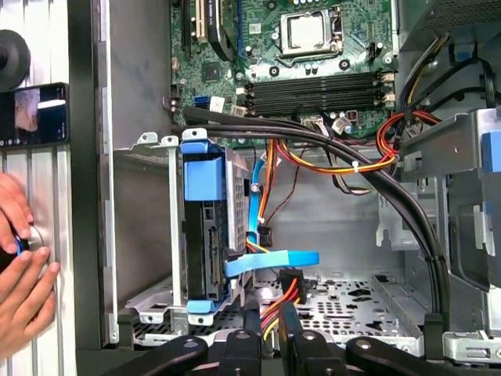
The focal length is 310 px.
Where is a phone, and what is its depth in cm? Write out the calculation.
Position in the image: (34, 113)
Edge pixels: (33, 86), (35, 146)
Span in pixels = sqrt((35 - 33)^2 + (146 - 86)^2) = 60 px
Physical span ≈ 7.9 cm
Distance from the camera = focal length * physical span / span in pixels = 310 * 7.9 / 60 = 40.8 cm
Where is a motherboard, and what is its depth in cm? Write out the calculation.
Position in the image: (307, 60)
Edge pixels: (171, 68), (394, 68)
Span in pixels = 394 - 171 = 223 px
Physical span ≈ 24.6 cm
Distance from the camera = focal length * physical span / span in pixels = 310 * 24.6 / 223 = 34.2 cm
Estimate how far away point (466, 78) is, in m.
0.317
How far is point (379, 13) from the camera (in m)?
0.326
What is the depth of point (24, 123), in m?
0.404
